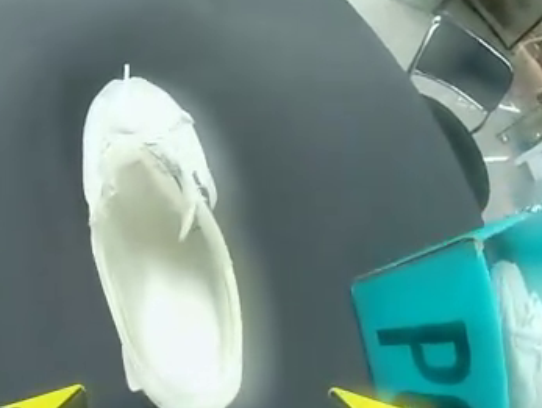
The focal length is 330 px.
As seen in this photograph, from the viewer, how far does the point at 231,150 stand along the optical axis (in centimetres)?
33.0

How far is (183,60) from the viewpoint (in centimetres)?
36.6

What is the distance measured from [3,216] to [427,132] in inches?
21.56

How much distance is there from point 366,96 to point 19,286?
470mm

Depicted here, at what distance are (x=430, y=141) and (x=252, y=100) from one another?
10.78 inches

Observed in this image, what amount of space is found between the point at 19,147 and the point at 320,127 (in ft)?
1.088

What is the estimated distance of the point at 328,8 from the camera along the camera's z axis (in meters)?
0.529

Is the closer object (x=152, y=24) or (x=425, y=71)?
(x=152, y=24)

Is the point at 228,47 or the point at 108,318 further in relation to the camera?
the point at 228,47

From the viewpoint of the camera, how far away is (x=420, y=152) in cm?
43.3

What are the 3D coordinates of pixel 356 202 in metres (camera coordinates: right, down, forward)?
(0.094, -0.004, 0.354)

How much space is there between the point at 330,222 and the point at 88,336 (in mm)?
251

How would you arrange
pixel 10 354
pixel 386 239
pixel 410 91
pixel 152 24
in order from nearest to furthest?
pixel 10 354
pixel 386 239
pixel 152 24
pixel 410 91

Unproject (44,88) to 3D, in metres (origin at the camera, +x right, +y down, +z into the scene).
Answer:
(-0.247, -0.150, 0.300)

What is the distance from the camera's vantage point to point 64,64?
12.60 inches

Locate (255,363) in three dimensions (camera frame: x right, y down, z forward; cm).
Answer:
(-1.0, 13.3, 25.5)

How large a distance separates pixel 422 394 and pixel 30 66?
54.1cm

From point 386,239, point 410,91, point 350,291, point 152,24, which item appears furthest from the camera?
point 410,91

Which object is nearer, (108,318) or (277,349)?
(108,318)

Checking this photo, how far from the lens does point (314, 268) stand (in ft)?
1.006

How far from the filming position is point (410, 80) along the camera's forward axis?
50.8cm

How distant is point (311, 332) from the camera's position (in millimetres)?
281

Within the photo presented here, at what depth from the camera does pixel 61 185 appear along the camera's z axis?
263 millimetres
